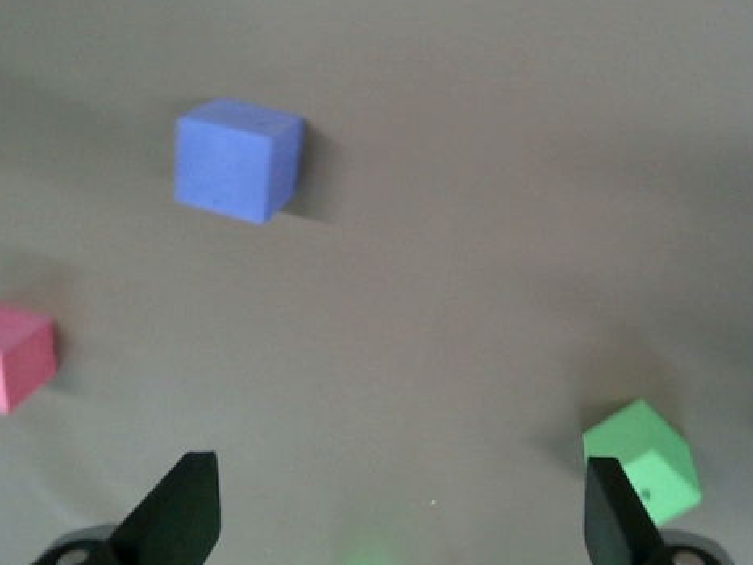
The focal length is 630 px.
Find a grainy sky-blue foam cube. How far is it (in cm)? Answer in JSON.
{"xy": [239, 150], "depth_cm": 39.5}
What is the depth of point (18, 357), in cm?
51.7
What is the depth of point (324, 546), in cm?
61.8
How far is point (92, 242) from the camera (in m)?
0.512
